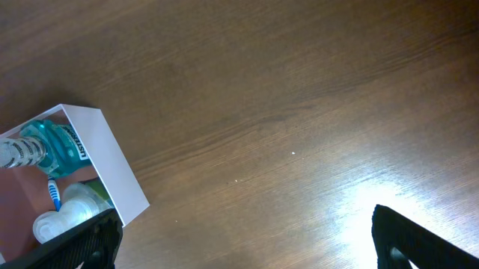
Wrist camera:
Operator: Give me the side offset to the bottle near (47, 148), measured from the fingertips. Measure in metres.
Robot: Approximately 0.225 m to the left.
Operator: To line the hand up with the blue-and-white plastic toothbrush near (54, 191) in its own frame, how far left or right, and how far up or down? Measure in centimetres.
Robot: Move the gripper 26.4 cm to the left and 14.8 cm down.
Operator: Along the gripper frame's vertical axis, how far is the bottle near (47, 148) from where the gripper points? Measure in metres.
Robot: The gripper's vertical error to the bottle near (47, 148), expressed in its own frame, is 0.062 m down.
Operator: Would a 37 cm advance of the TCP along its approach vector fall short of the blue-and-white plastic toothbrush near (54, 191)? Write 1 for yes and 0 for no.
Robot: 0
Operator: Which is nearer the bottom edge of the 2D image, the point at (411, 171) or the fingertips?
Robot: The fingertips are closer to the bottom edge than the point at (411, 171).
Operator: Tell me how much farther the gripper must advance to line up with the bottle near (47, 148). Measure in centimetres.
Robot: 17.8 cm ahead.
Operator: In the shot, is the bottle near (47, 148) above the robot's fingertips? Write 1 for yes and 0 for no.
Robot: 1.
